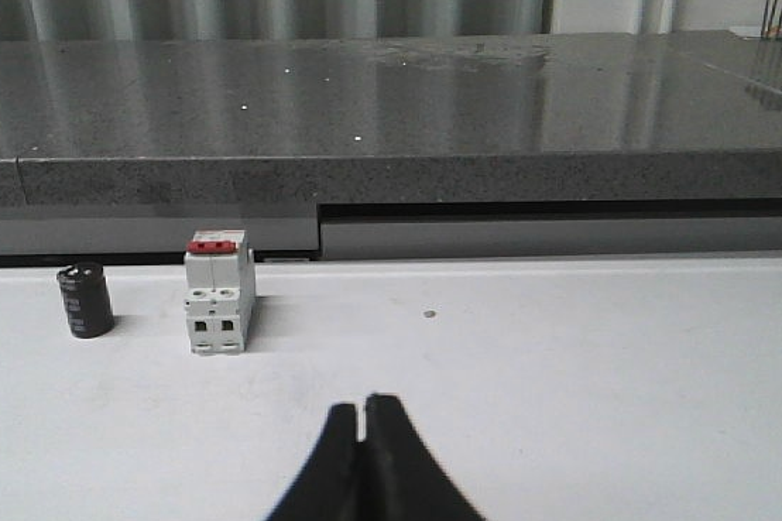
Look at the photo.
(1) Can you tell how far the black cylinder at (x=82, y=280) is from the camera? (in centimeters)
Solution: approx. 47.3 cm
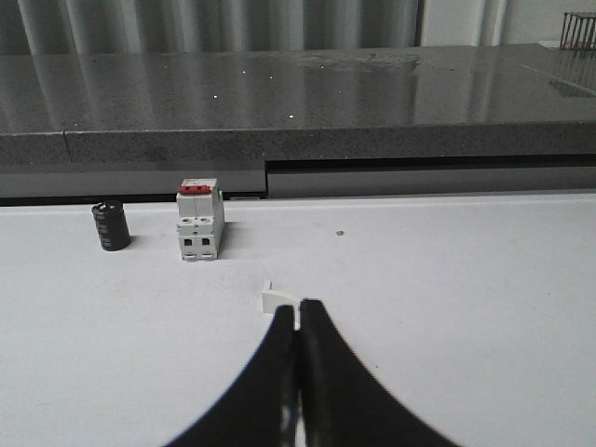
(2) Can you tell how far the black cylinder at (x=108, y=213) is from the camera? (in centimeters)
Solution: approx. 46.8 cm
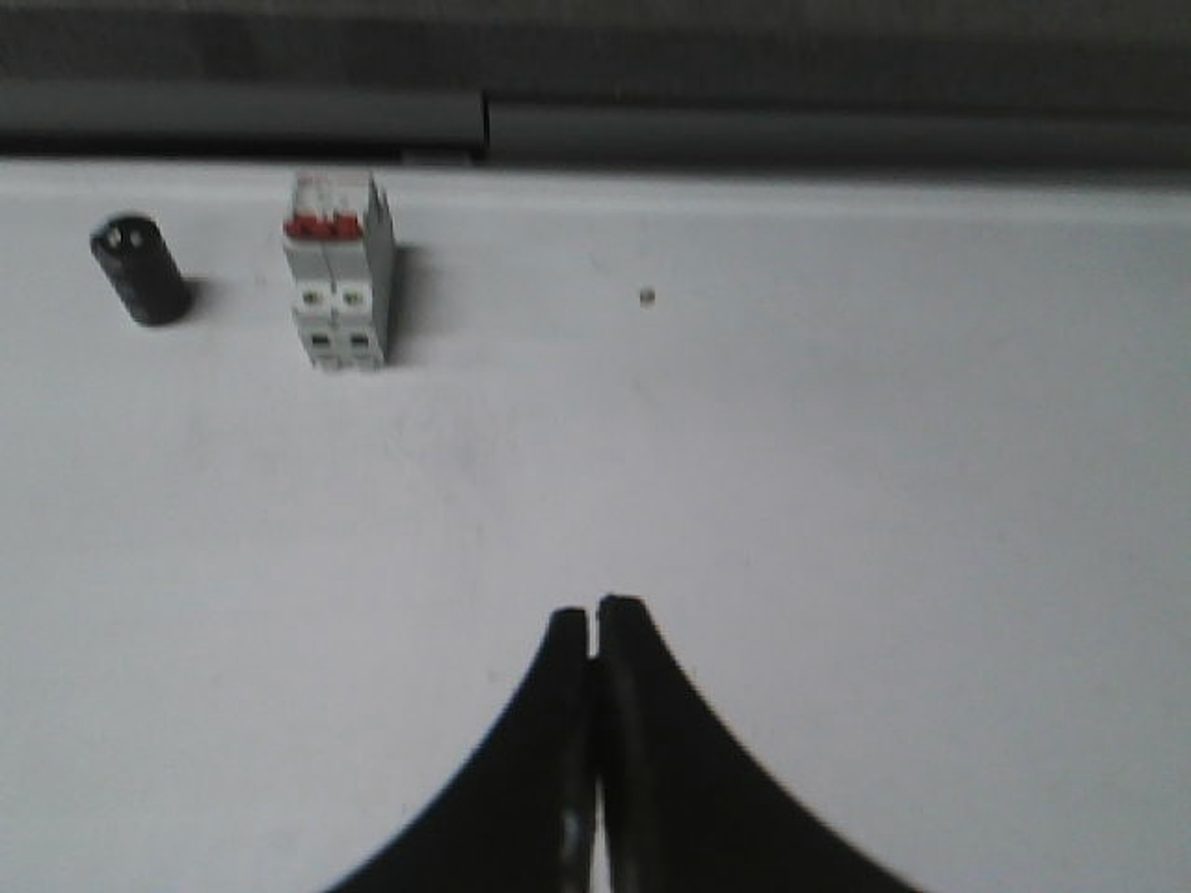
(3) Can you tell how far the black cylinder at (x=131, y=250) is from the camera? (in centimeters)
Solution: approx. 41.6 cm
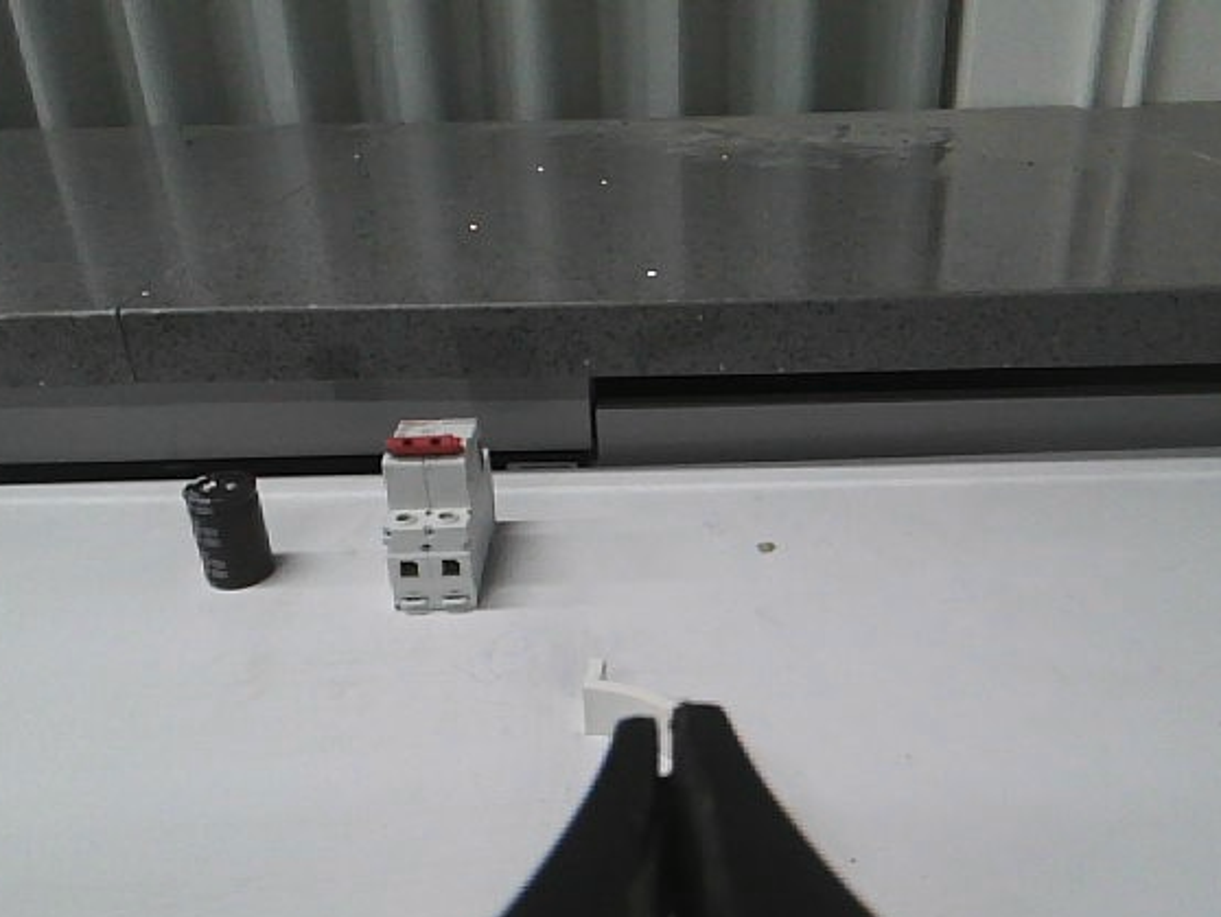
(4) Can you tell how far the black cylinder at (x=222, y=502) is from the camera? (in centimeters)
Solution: approx. 46.9 cm
